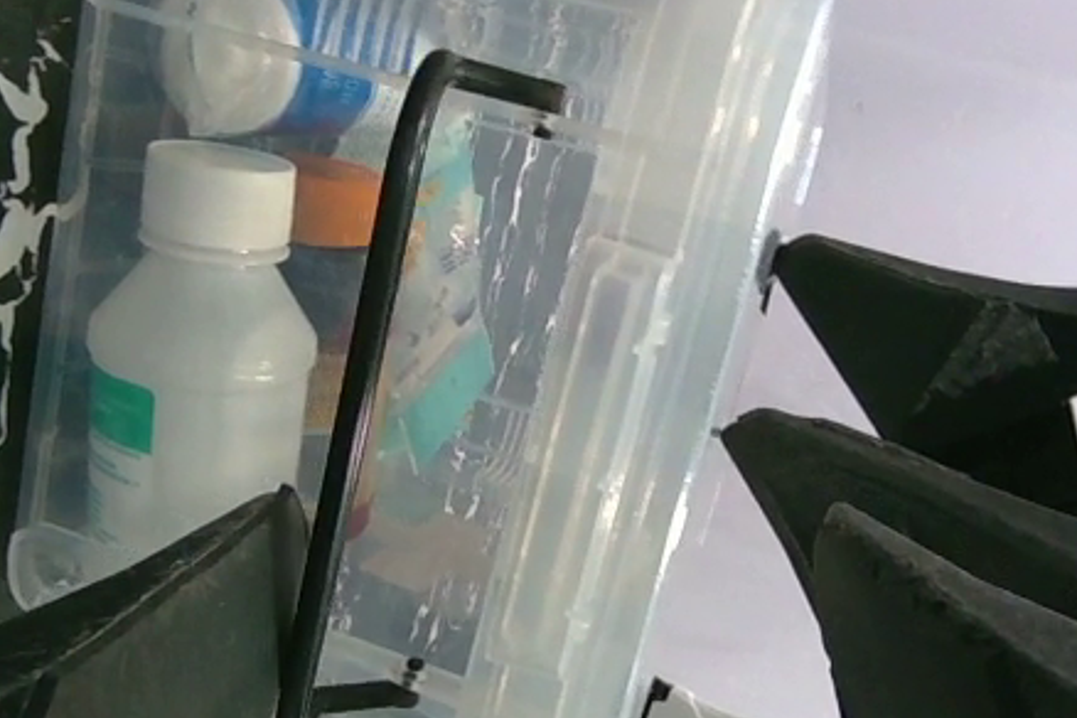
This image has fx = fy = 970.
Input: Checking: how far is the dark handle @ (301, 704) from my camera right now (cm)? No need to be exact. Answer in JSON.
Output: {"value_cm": 14}
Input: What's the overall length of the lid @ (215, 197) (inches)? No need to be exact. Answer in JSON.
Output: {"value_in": 1}
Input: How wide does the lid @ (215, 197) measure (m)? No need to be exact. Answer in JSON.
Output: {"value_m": 0.02}
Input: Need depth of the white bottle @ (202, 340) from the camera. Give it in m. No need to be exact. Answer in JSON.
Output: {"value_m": 0.19}
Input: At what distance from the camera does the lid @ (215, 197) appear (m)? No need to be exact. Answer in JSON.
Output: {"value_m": 0.18}
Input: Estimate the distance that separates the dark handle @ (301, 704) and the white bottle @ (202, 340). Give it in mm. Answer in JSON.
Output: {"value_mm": 83}
